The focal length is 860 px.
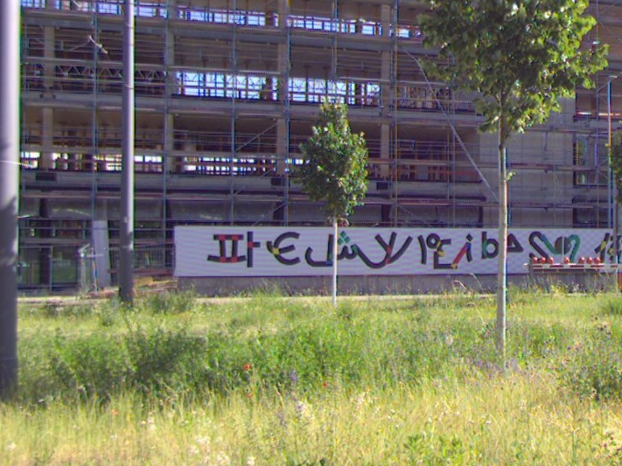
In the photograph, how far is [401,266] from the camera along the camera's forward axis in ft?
127

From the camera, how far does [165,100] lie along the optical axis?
42512 millimetres

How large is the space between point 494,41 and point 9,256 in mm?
5348

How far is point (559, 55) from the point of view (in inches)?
371

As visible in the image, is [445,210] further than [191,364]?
Yes

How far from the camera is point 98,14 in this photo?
4268 cm

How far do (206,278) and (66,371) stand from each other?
28285mm

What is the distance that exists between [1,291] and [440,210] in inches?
1497

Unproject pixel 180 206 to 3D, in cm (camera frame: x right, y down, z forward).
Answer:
(-613, -126, 4415)

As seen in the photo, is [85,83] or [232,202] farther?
[85,83]

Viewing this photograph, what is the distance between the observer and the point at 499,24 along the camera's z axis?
913 cm

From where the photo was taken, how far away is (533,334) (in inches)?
489

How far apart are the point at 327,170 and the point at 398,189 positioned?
22.0 m

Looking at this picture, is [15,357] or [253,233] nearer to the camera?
[15,357]

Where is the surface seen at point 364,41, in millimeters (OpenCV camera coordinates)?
(2901, -9691, 45550)

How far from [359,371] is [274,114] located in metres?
37.7

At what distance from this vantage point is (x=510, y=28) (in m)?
8.98

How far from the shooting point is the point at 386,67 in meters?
45.7

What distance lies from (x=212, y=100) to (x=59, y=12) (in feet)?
25.2

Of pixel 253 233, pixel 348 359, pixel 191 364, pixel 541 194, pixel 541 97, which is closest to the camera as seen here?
pixel 191 364

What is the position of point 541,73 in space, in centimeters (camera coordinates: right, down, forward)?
(255, -170, 924)

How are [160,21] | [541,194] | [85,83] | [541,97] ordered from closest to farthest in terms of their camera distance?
[541,97], [160,21], [541,194], [85,83]

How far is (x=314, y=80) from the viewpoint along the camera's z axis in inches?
2123
